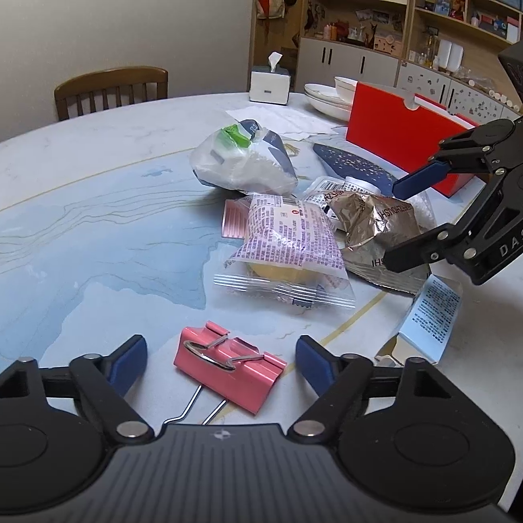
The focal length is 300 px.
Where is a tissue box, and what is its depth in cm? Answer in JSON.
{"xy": [270, 82], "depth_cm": 55.4}
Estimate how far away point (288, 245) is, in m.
0.169
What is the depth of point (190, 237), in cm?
23.5
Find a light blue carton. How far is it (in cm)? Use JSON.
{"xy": [431, 317], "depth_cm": 14.4}
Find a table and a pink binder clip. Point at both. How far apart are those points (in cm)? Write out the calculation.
Table: pixel (63, 225), depth ~ 24.3 cm
Pink binder clip: pixel (229, 371), depth ~ 12.8 cm
Gap in the image plane ~ 16.9 cm
Depth gap = 24.3 - 12.8 = 11.5 cm
Total distance = sqrt(gap in the image plane**2 + depth gap**2) = sqrt(16.9**2 + 11.5**2) = 20.4 cm
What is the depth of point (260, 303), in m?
0.189
